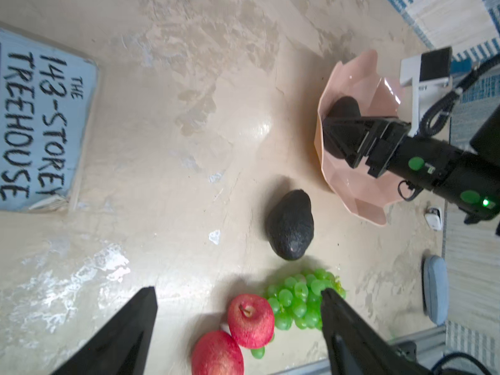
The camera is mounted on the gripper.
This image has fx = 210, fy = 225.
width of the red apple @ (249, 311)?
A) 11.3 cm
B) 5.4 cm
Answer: B
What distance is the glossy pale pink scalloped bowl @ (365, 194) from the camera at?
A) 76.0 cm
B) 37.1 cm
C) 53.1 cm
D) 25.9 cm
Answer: B
